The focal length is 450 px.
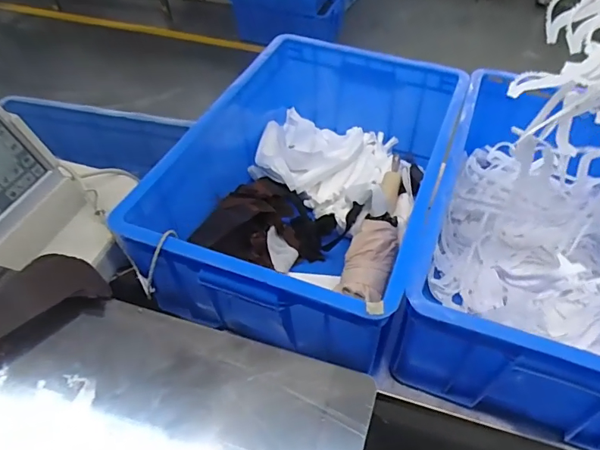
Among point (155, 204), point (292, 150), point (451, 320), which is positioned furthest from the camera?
point (292, 150)

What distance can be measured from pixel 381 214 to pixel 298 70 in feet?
1.129

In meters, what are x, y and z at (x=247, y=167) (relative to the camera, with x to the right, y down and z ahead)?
(-0.094, -0.104, 0.830)

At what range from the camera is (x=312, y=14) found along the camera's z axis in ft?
6.811

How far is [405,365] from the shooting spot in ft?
1.985

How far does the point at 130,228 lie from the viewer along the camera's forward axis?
556 millimetres

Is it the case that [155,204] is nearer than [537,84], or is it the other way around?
[537,84]

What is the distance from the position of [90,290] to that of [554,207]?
67.5cm

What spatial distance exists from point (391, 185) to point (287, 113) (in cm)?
29.8

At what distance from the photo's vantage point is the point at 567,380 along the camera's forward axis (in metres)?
0.449

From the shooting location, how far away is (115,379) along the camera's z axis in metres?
0.357

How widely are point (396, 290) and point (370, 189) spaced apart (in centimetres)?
26.8

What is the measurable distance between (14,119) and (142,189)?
0.164 meters

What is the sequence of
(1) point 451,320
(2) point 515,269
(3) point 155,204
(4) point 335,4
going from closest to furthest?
(1) point 451,320 < (3) point 155,204 < (2) point 515,269 < (4) point 335,4

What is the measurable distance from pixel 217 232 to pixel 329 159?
253mm

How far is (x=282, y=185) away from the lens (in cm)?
76.3

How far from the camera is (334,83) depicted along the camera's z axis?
86.1cm

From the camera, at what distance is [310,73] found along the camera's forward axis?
2.843ft

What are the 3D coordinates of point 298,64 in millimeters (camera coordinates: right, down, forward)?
(-1, -304, 858)

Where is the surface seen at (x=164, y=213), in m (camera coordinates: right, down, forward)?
(-0.183, -0.016, 0.626)

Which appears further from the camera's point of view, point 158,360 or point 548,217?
point 548,217

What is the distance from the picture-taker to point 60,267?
1.273 ft

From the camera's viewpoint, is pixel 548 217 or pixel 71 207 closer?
pixel 71 207
